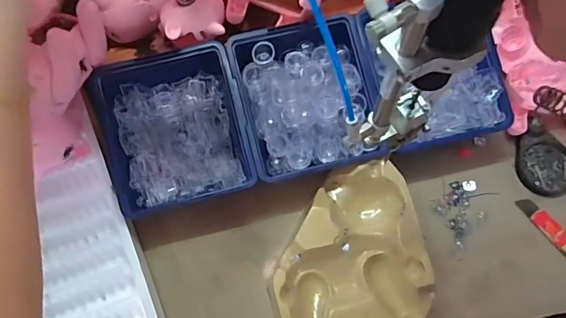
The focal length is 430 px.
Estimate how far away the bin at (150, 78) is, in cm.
46.7
